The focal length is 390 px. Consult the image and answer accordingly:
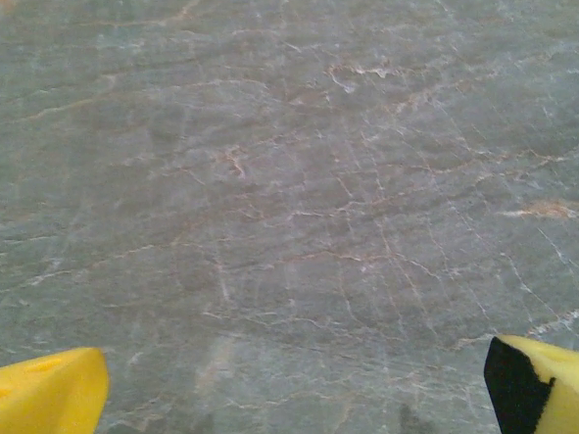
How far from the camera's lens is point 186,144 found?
8.46 inches

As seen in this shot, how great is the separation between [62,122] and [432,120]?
219 mm

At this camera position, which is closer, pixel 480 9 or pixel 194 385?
pixel 194 385

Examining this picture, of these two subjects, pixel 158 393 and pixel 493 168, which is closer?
pixel 158 393

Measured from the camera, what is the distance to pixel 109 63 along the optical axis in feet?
0.86

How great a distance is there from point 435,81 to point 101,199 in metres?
0.20

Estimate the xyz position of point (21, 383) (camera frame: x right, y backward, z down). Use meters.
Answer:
(-0.050, -0.071, 0.031)

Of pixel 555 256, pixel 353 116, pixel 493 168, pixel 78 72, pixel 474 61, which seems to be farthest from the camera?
pixel 78 72

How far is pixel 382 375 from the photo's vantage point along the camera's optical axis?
5.64 inches

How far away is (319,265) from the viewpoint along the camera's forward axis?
0.17 m

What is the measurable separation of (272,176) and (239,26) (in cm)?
14.3

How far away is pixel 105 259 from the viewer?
178 mm

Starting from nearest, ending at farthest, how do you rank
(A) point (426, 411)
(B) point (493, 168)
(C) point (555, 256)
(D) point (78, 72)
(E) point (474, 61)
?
1. (A) point (426, 411)
2. (C) point (555, 256)
3. (B) point (493, 168)
4. (E) point (474, 61)
5. (D) point (78, 72)

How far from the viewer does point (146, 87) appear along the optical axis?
0.806 feet

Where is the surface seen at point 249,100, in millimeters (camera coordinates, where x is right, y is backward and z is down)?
(-24, -232, -70)

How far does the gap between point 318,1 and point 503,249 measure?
22.6 cm

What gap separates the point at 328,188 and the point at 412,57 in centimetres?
11.9

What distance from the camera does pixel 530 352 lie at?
0.08 meters

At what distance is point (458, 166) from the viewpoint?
0.639 feet

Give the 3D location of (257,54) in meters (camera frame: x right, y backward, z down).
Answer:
(-0.022, -0.257, -0.109)

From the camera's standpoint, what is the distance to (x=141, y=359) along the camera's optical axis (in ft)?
0.50

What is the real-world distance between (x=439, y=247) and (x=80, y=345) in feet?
0.52

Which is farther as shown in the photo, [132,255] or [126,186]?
[126,186]
